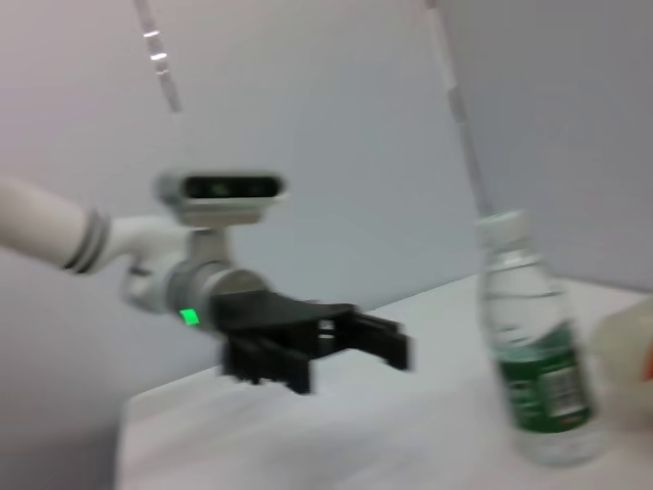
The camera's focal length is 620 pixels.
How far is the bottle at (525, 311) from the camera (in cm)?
42.4
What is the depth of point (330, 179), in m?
0.928
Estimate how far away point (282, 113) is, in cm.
90.1
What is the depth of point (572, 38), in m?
0.688
